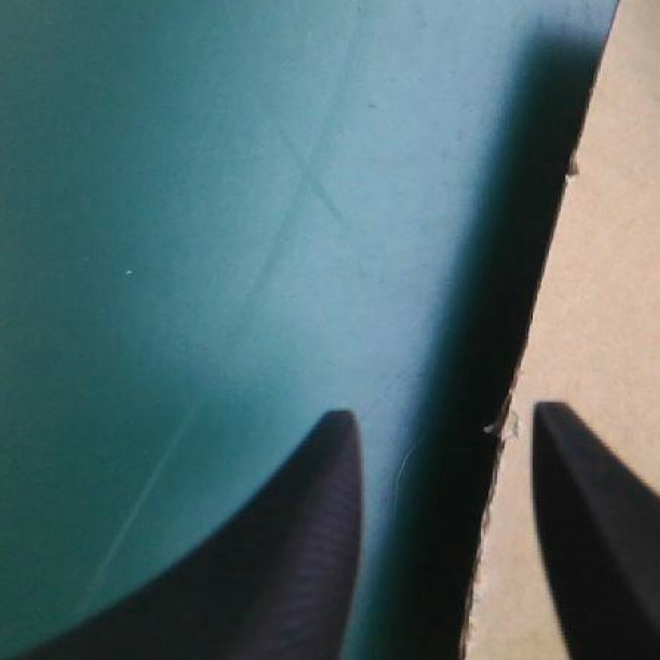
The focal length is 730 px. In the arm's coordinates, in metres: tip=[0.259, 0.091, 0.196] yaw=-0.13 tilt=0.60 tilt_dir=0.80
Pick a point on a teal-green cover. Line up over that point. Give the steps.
Teal-green cover: pixel (196, 173)
Going straight down, the gripper lands at: (303, 409)
Offset right in the image ≈ -0.032 m
Offset up in the image ≈ 0.074 m
Image right, in the arm's axes = (cos(yaw), sin(yaw)) = (cos(-0.13), sin(-0.13)) = (0.992, -0.130)
Image up, in the arm's axes = (-sin(yaw), cos(yaw)) = (0.130, 0.992)
Move = offset right × image right + offset up × image up = -0.032 × (0.992, -0.130) + 0.074 × (0.130, 0.992) = (-0.022, 0.078) m
New position = tip + move = (0.259, 0.091) + (-0.022, 0.078) = (0.237, 0.169) m
Length of the move = √((-0.022)² + 0.078²) = 0.081 m
Lined up to begin with (within 0.02 m)? 0.081 ≥ 0.02, so no
